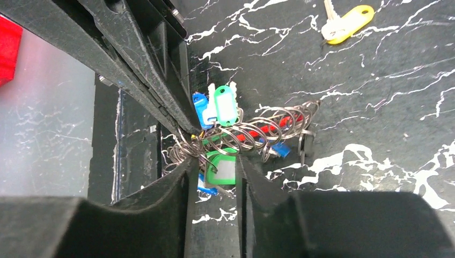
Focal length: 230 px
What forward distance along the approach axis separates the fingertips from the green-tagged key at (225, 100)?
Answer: Approximately 10.1 cm.
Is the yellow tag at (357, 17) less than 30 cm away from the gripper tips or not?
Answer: Yes.
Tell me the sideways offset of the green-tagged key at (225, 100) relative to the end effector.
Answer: Right: 0.6 cm.
